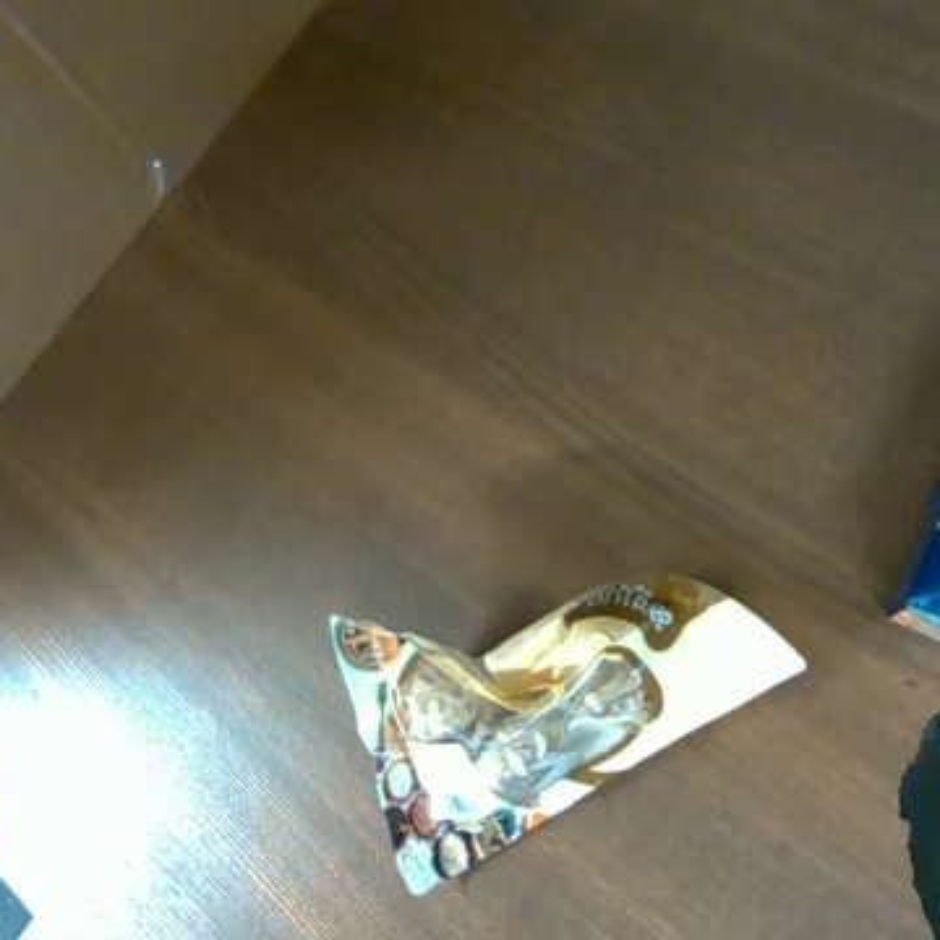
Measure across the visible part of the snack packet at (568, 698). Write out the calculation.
Real size ≈ 19.7 cm
Edges: (373, 756), (779, 636)
Size in pixels = √((779 − 373)² + (756 − 636)²) = 423 px
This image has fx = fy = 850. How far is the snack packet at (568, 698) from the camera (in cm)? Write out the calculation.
Depth = focal length × real size ÷ size in pixels = 850 × 19.7 ÷ 423 = 39.6 cm
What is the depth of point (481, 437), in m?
0.49
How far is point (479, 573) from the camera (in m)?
0.46
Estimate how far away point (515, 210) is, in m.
0.53
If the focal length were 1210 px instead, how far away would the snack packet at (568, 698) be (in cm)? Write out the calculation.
Depth = focal length × real size ÷ size in pixels = 1210 × 19.7 ÷ 423 = 56.4 cm
